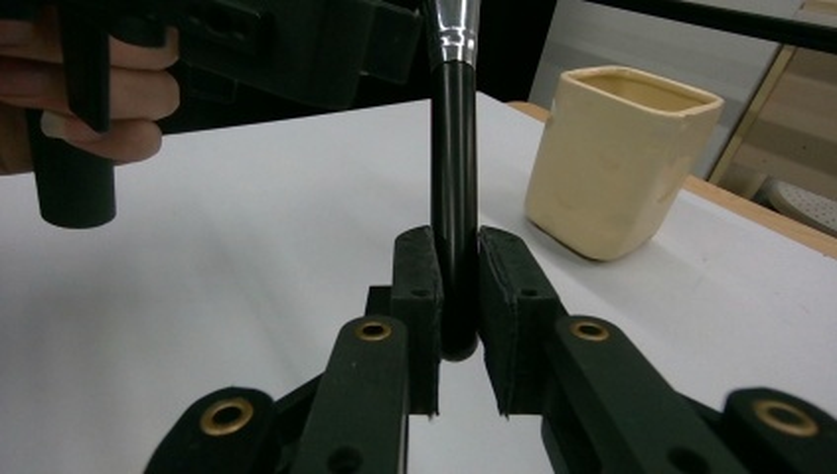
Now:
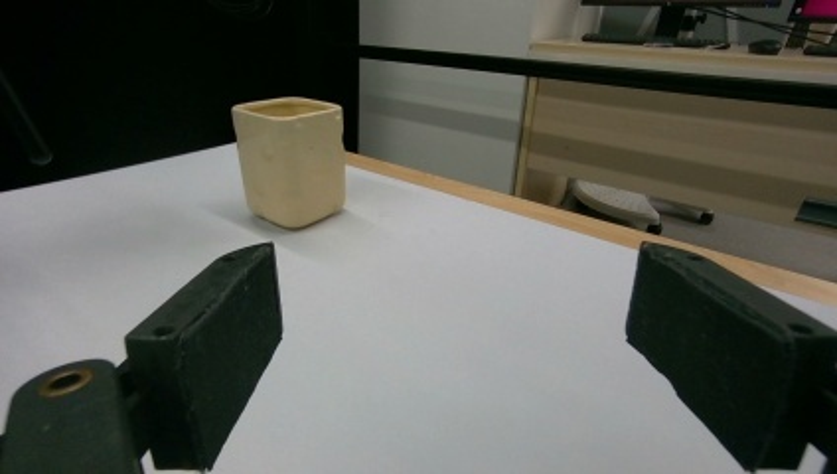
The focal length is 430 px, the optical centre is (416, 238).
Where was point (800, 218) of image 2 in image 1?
out of view
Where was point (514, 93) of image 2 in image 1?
[750, 65]
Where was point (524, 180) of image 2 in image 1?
[723, 174]
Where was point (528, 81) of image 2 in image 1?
[778, 52]
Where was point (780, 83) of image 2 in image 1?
out of view
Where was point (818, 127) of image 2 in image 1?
out of view
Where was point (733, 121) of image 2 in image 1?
out of view
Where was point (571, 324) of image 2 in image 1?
out of view
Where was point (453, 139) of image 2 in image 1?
hidden
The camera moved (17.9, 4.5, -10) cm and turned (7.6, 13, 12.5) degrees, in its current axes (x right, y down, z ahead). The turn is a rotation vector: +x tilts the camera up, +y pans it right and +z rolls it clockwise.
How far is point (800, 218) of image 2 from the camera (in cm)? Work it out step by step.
Match in image 1: out of view, so can't triangulate
Depth ≈ 115.5 cm
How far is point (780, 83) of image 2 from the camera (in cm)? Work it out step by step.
Match in image 1: out of view, so can't triangulate
Depth ≈ 83.9 cm
